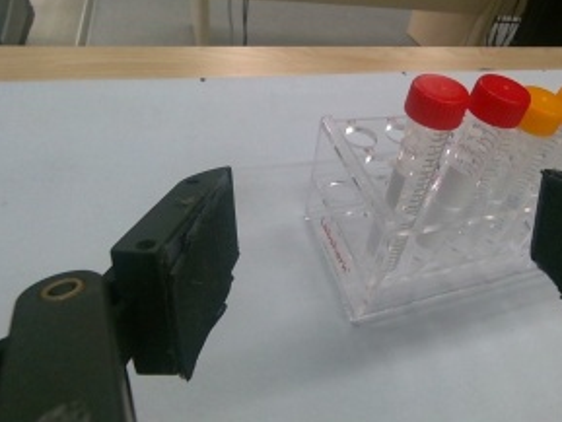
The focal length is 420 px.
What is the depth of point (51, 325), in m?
0.055
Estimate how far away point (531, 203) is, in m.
0.205
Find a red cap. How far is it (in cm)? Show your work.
Position in the image: (438, 94)
Endpoints: (408, 92), (463, 111)
Span in pixels = √((463 − 408)² + (111 − 92)²) = 58 px
True span ≈ 2.0 cm
Distance from the camera = focal length × true span / span in pixels = 420 × 2.0 / 58 = 14.5 cm
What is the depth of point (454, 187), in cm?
17.9
